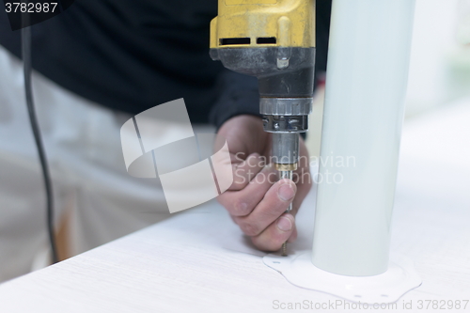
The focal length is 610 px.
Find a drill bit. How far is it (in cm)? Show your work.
Pixel: (289, 208)
Opposite edges: (285, 256), (287, 171)
Apparent size = sqrt((287 - 285)^2 + (256 - 171)^2) = 85 px
Real size ≈ 8.0 cm
Depth = focal length * real size / apparent size = 610 * 8.0 / 85 = 57.4 cm
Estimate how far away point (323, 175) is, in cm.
54.0
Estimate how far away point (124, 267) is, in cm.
55.9
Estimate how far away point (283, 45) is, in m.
0.52
